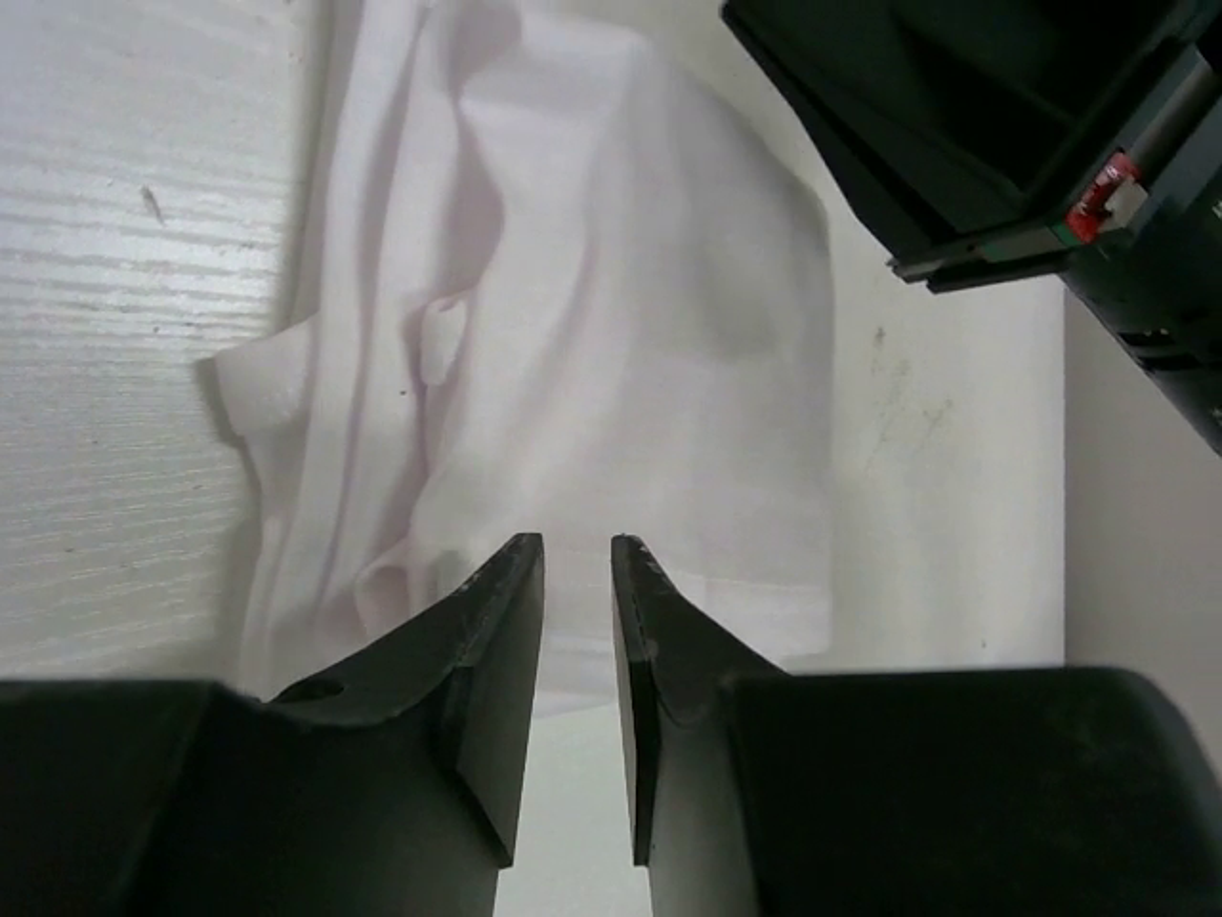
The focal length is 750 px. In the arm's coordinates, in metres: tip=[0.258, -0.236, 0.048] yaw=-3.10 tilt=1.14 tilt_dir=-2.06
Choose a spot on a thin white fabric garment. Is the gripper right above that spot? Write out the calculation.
Thin white fabric garment: at (562, 333)
Where the gripper would land: (469, 543)
Error right in the image ≈ 0.026 m
Error up in the image ≈ 0.053 m
Image right, in the arm's axes = (cos(yaw), sin(yaw)) = (cos(-3.10), sin(-3.10)) = (-0.999, -0.042)
Image up, in the arm's axes = (-sin(yaw), cos(yaw)) = (0.042, -0.999)
Move = error right × image right + error up × image up = 0.026 × (-0.999, -0.042) + 0.053 × (0.042, -0.999) = (-0.024, -0.054) m
New position = tip + move = (0.258, -0.236) + (-0.024, -0.054) = (0.234, -0.290) m
Distance to move = √((-0.024)² + (-0.054)²) = 0.059 m
Lined up (within 0.02 m)? 0.059 ≥ 0.02, so no
